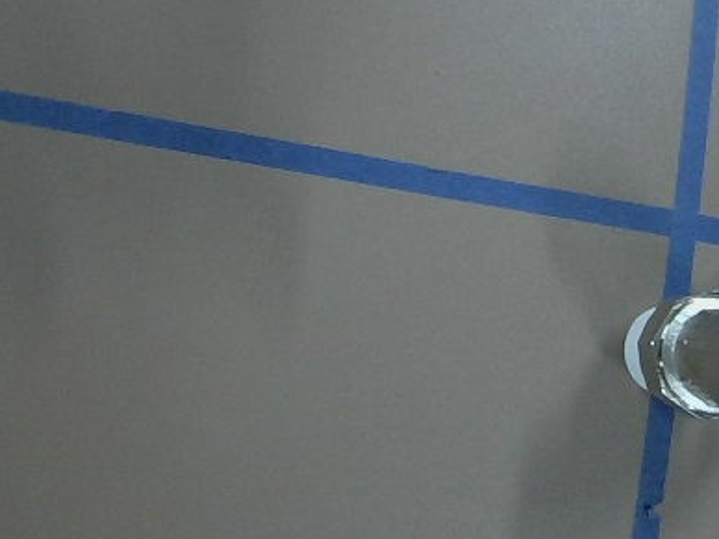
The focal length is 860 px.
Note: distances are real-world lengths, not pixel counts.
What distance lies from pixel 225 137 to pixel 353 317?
0.08 meters

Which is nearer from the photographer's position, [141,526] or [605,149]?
[141,526]

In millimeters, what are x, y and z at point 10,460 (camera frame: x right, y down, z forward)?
(-116, 63, 289)

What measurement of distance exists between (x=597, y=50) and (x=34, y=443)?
0.24m

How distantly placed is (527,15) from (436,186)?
72mm

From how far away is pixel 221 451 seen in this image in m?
0.29

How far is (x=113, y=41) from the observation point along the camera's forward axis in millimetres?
298

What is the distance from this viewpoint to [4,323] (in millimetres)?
290

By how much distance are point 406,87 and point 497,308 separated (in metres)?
0.09

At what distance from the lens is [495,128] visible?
0.31 m

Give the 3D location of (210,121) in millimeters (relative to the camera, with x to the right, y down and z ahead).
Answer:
(-52, -52, 300)

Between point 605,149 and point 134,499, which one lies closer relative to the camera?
point 134,499

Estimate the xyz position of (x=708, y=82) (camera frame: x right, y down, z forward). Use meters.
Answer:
(0.131, -0.070, 0.318)

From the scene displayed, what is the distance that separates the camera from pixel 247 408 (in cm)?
29.7

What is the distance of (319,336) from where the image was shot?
30.0 cm

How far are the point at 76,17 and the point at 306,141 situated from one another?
8.9cm

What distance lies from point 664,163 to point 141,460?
0.702 feet

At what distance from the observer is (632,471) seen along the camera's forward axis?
0.31m

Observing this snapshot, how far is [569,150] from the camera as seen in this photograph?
1.022 ft

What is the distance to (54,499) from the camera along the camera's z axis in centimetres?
28.9
